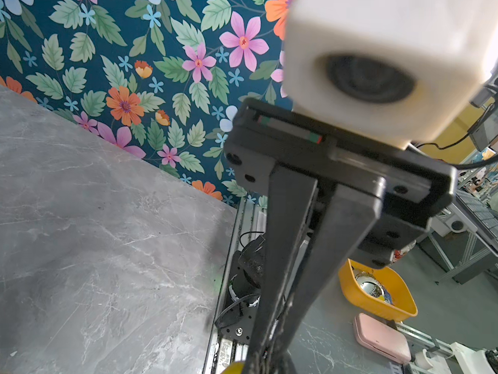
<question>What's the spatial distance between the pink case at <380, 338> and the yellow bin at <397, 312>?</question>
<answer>about 109 mm</answer>
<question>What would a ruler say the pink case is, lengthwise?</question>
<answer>about 165 mm</answer>
